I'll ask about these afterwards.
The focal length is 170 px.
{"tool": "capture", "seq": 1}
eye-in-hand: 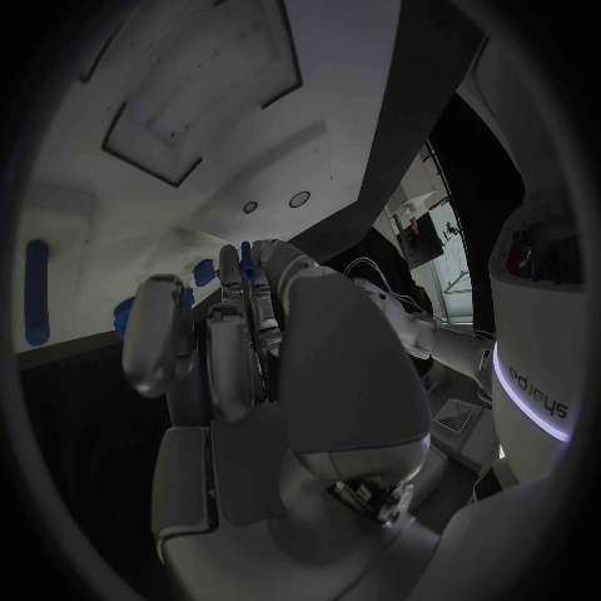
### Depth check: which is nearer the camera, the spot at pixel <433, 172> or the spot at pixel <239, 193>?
the spot at pixel <239, 193>

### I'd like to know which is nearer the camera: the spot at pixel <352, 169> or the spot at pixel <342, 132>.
the spot at pixel <342, 132>

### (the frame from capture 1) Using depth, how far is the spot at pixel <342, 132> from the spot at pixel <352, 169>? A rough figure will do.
0.06 m

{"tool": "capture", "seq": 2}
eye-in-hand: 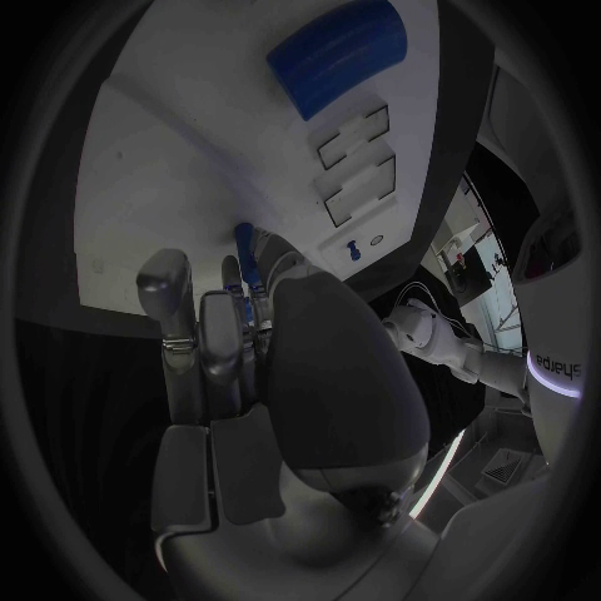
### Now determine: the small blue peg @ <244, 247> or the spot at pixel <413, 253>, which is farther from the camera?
the spot at pixel <413, 253>

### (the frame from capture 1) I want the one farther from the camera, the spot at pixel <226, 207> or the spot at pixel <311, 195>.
the spot at pixel <311, 195>

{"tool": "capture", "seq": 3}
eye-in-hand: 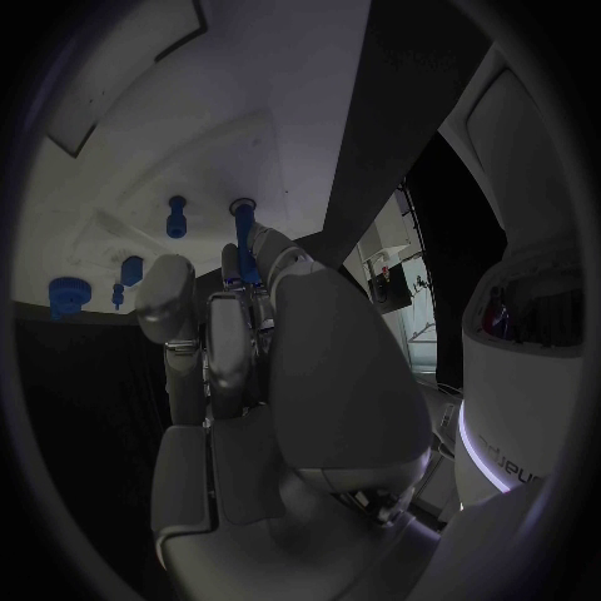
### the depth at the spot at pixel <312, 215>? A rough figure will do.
0.18 m

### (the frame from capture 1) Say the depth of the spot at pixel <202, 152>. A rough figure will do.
0.06 m

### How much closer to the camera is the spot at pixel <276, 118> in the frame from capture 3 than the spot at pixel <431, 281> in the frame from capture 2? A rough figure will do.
1.05 m

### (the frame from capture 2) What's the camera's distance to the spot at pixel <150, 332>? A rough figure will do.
0.24 m

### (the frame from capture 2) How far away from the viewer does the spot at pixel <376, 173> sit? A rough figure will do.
0.11 m

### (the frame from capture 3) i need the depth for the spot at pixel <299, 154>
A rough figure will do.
0.10 m

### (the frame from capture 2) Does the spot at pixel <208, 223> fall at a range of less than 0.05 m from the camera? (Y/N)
N

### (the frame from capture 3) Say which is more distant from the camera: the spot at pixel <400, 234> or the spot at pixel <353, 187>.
the spot at pixel <400, 234>

